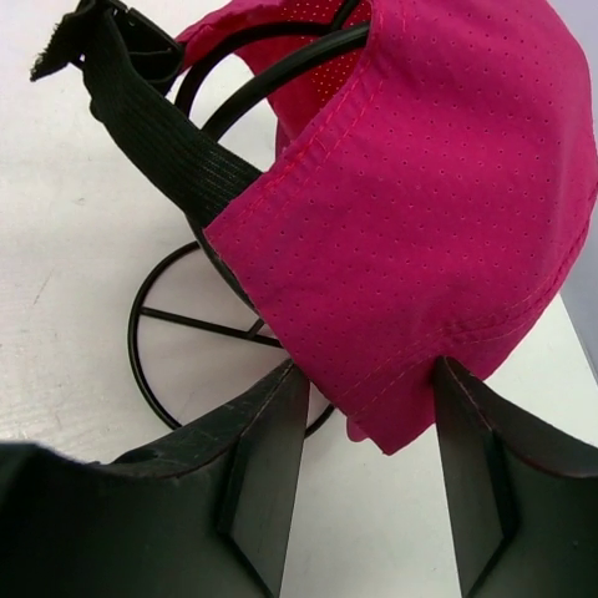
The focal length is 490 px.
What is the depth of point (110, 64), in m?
0.116
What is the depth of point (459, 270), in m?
0.120
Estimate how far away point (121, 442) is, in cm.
26.0
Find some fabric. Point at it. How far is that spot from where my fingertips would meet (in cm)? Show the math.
Where the fingertips would meet: at (361, 359), depth ≈ 14.9 cm
Fabric: at (411, 231), depth ≈ 11.6 cm
Forward = object depth − fingertip depth = 11.6 − 14.9 = -3.3 cm
Right of the fingertips ≈ 1.2 cm
Down from the fingertips ≈ -3.4 cm
Total distance = √(forward² + right² + down²) = √((-3.3)² + 1.2² + (-3.4)²) = 4.9 cm
